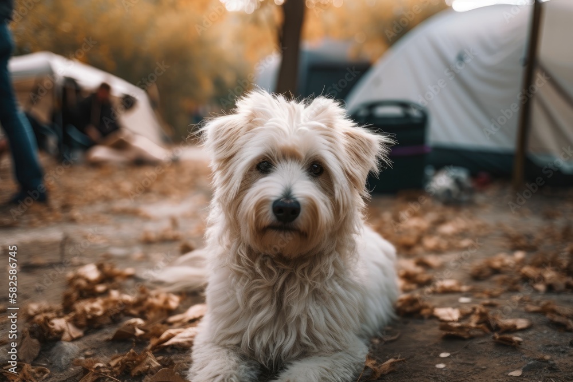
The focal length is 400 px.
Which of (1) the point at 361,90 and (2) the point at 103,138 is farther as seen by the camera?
(2) the point at 103,138

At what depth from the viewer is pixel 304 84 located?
594 inches

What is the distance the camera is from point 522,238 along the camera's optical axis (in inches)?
198

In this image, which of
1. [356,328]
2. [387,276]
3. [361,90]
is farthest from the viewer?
[361,90]

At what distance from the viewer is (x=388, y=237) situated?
17.6 feet

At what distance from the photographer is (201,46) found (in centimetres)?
2495

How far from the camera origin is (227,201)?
2281 mm

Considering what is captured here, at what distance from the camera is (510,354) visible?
93.4 inches

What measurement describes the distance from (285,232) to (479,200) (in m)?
6.67

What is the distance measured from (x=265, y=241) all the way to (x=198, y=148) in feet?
67.7

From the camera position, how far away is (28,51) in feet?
13.4

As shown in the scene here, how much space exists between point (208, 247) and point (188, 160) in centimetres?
1366

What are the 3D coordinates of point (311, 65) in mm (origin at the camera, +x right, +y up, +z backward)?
(950, 4807, -15094)

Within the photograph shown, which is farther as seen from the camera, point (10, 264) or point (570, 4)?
point (570, 4)

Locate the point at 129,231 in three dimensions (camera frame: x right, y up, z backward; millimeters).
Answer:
(-2165, -560, -5449)

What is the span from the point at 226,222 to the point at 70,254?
270 cm

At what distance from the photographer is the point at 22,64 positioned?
621 cm

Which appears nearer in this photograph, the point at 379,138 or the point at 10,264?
the point at 379,138

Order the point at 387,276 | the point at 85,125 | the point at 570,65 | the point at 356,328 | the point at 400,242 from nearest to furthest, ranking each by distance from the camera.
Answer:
the point at 356,328
the point at 387,276
the point at 400,242
the point at 570,65
the point at 85,125

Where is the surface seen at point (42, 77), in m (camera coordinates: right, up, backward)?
(-5.34, 2.50, -8.66)

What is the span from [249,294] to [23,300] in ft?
6.37

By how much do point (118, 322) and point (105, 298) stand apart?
1.47 ft

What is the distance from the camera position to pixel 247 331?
87.4 inches
